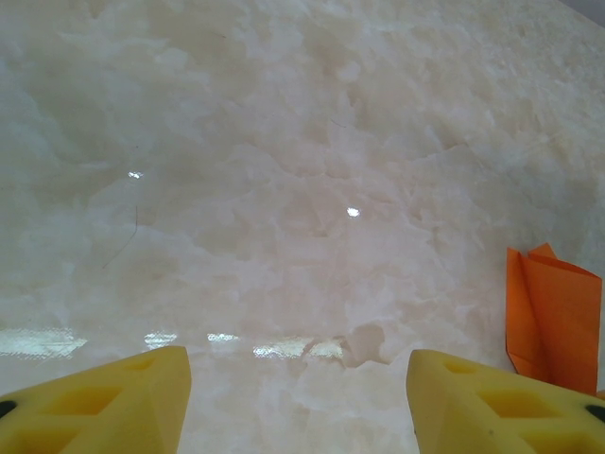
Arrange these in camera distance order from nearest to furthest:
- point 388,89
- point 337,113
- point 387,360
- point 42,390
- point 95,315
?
1. point 42,390
2. point 95,315
3. point 387,360
4. point 337,113
5. point 388,89

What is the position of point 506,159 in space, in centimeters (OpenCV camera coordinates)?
(19.9, -6.7, 35.1)

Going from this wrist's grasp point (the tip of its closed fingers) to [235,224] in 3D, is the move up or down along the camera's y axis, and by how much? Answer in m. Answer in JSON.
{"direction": "up", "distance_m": 0.038}

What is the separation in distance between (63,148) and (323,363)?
191mm

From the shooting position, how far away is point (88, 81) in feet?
0.68

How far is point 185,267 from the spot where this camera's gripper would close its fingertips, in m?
0.13

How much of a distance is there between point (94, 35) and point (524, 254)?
369mm

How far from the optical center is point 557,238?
14.09 inches

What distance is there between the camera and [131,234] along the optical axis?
0.655 feet

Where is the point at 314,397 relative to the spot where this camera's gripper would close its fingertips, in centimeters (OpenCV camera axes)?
(1.0, 6.6, 12.9)

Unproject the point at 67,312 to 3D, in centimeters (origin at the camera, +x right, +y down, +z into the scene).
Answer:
(-11.2, 4.0, 18.0)

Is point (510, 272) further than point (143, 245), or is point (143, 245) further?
point (510, 272)

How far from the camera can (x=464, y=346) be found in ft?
0.92

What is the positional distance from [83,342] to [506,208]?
34.1 cm

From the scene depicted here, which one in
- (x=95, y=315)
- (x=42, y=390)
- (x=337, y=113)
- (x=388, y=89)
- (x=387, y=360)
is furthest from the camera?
(x=388, y=89)

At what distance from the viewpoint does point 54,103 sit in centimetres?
19.7

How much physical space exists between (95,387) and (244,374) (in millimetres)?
147

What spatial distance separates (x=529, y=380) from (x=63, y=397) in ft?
0.29

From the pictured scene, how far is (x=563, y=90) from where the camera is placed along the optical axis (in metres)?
0.42

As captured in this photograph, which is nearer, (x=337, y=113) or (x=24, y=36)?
(x=24, y=36)

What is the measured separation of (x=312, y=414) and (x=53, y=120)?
21.9 centimetres

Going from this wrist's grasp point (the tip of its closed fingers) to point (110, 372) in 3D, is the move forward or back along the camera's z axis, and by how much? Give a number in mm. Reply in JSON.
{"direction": "back", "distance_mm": 18}

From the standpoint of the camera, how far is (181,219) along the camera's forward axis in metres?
0.21

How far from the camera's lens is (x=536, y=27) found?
43.0 centimetres

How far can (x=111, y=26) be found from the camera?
0.719ft

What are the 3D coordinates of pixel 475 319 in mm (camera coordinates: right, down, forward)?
(141, 70, 290)

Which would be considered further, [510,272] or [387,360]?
[510,272]
